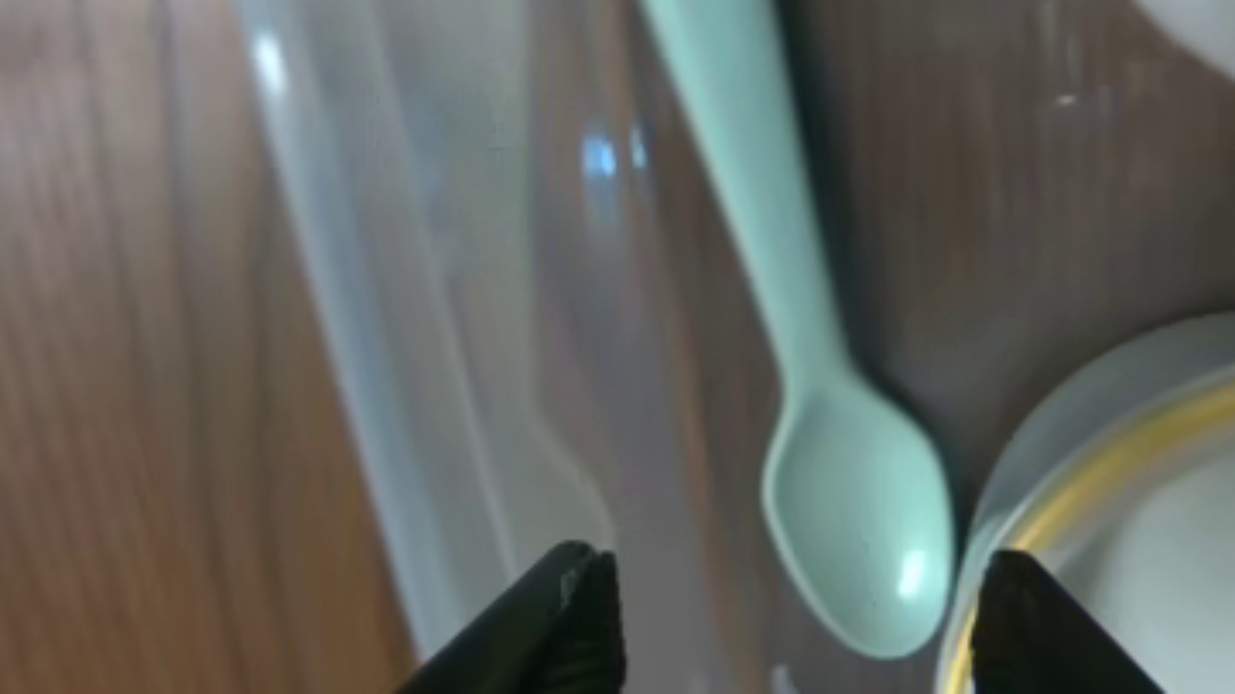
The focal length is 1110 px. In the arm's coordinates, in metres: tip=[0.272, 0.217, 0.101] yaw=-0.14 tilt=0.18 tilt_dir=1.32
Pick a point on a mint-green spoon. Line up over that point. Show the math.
Mint-green spoon: at (764, 206)
Spot straight below the gripper: (775, 284)
Gap right in the picture ≈ -0.002 m
Gap up in the picture ≈ 0.013 m
Picture right, in the arm's axes = (cos(yaw), sin(yaw)) = (cos(-0.14), sin(-0.14)) = (0.990, -0.140)
Picture up, in the arm's axes = (-sin(yaw), cos(yaw)) = (0.140, 0.990)
Move = gap right · picture right + gap up · picture up = -0.002 · (0.990, -0.140) + 0.013 · (0.140, 0.990) = (0.000, 0.013) m
New position = tip + move = (0.272, 0.217) + (0.000, 0.013) = (0.272, 0.230) m
Length of the move = √(0.000² + 0.013²) = 0.013 m
Lined up already (within 0.02 m)? 0.013 < 0.02, so yes
